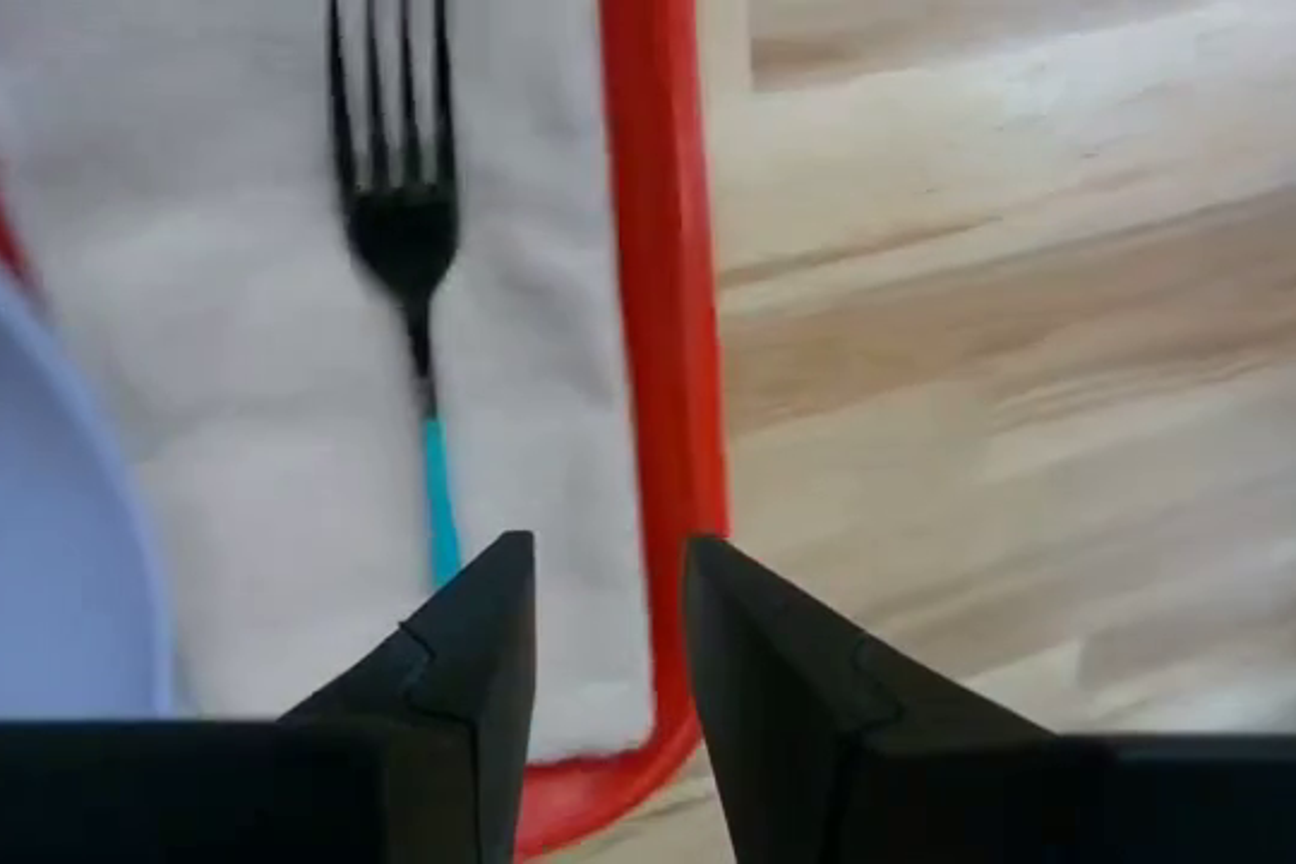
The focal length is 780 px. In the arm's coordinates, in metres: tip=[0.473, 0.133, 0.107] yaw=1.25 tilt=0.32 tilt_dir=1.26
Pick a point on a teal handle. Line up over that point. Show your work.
Teal handle: at (440, 493)
Where the gripper would land: (471, 396)
Offset right in the picture ≈ -0.009 m
Offset up in the picture ≈ -0.025 m
Picture right, in the arm's axes = (cos(yaw), sin(yaw)) = (cos(1.25), sin(1.25)) = (0.315, 0.949)
Picture up, in the arm's axes = (-sin(yaw), cos(yaw)) = (-0.949, 0.315)
Move = offset right × picture right + offset up × picture up = -0.009 × (0.315, 0.949) + (-0.025) × (-0.949, 0.315) = (0.021, -0.016) m
Goal = tip + move = (0.473, 0.133) + (0.021, -0.016) = (0.494, 0.117) m
Distance to move = √(0.021² + (-0.016)²) = 0.026 m
Lined up already (within 0.02 m)? 0.026 ≥ 0.02, so no
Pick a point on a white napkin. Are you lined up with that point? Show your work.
White napkin: at (231, 361)
Where the gripper would land: (471, 396)
Offset right in the picture ≈ -0.054 m
Offset up in the picture ≈ 0.014 m
Picture right, in the arm's axes = (cos(yaw), sin(yaw)) = (cos(1.25), sin(1.25)) = (0.315, 0.949)
Picture up, in the arm's axes = (-sin(yaw), cos(yaw)) = (-0.949, 0.315)
Move = offset right × picture right + offset up × picture up = -0.054 × (0.315, 0.949) + 0.014 × (-0.949, 0.315) = (-0.030, -0.047) m
Goal = tip + move = (0.473, 0.133) + (-0.030, -0.047) = (0.443, 0.086) m
Distance to move = √((-0.030)² + (-0.047)²) = 0.056 m
Lined up (within 0.02 m)? 0.056 ≥ 0.02, so no
